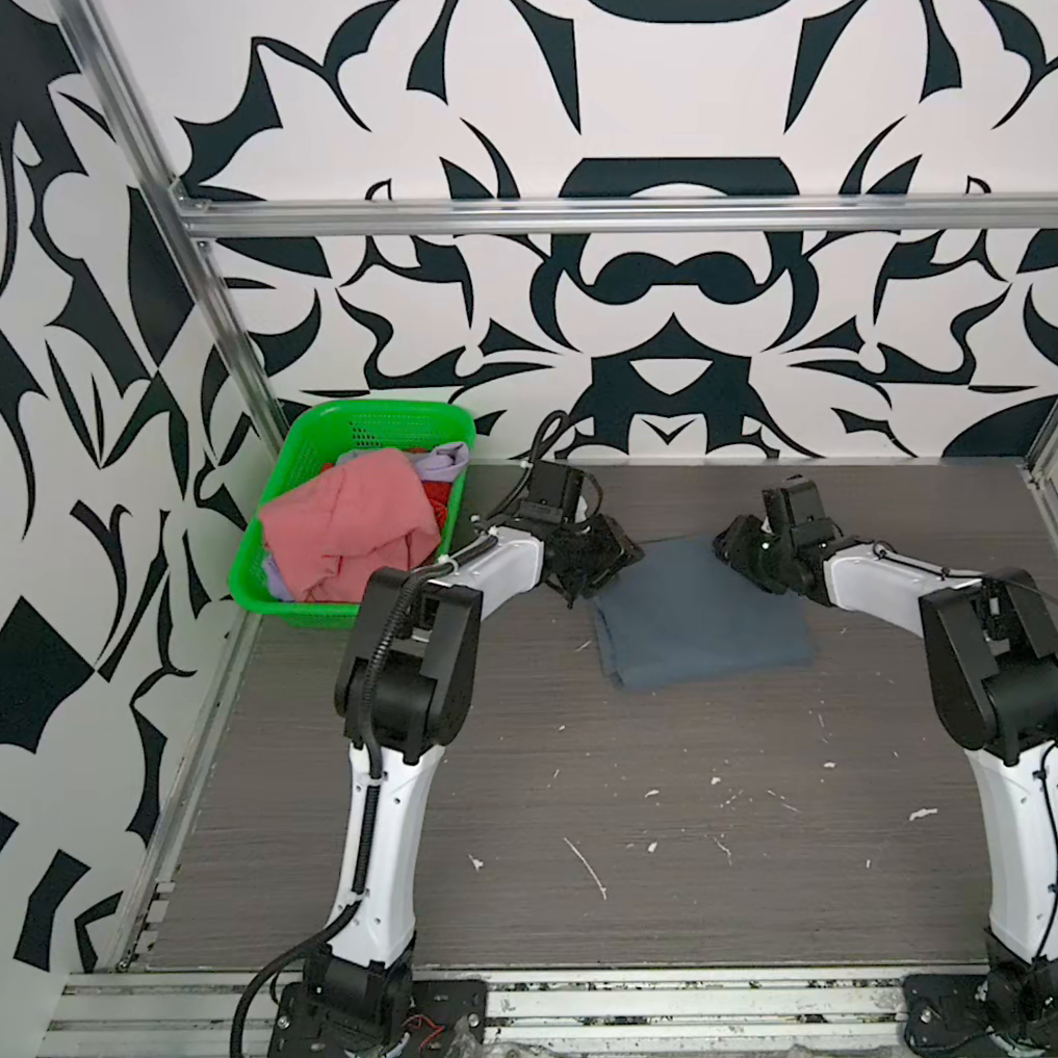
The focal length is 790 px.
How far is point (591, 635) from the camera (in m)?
1.030
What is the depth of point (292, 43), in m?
0.820
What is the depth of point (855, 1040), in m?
0.745
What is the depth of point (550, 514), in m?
0.882
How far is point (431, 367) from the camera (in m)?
1.150
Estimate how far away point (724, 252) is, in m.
1.019
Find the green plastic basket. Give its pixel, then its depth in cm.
(325, 431), 117.7 cm
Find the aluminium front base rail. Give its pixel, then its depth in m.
(101, 1021), 0.766 m
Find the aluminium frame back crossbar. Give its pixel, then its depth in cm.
(951, 204), 97.9 cm
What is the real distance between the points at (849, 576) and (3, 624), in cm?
78.4
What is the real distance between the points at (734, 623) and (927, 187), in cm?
58.0
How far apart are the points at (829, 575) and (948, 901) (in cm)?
36.7
